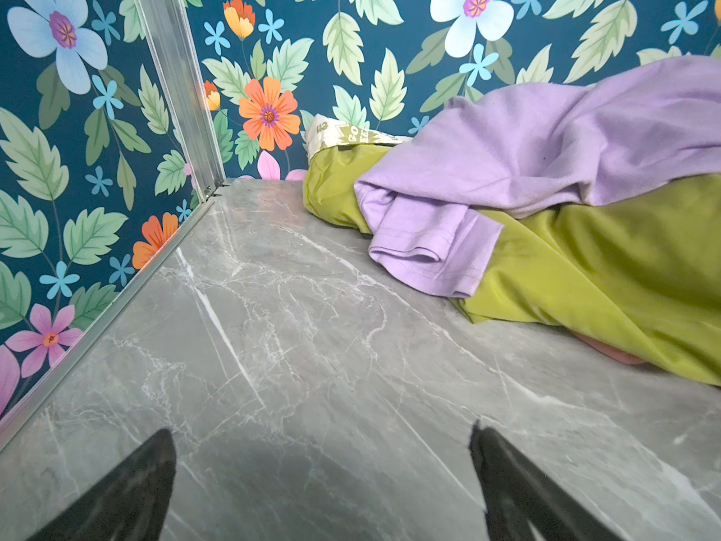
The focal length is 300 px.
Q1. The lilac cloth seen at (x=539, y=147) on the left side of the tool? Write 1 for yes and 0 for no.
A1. 0

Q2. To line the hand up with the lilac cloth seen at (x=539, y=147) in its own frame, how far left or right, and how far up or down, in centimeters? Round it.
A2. right by 20 and up by 6

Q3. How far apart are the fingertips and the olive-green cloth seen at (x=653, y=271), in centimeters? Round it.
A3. 23

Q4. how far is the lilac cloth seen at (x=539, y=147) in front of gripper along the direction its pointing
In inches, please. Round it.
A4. 9

